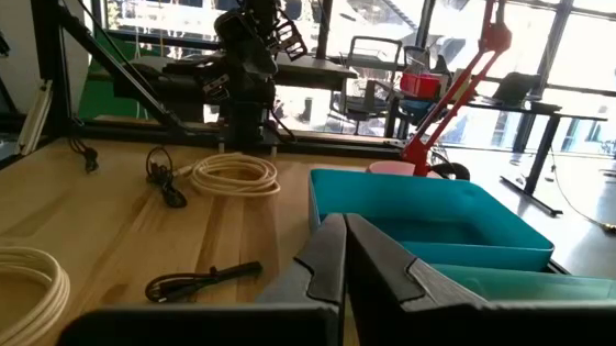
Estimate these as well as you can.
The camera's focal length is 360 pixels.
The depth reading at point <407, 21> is 3.42 m.
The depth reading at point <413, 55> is 2.98 m.
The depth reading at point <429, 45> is 3.49 m.
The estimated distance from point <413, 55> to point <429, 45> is 0.66 m.
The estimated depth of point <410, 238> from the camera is 0.48 m.
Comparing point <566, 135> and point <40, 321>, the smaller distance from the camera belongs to point <40, 321>.
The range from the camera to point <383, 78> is 3.42 m.
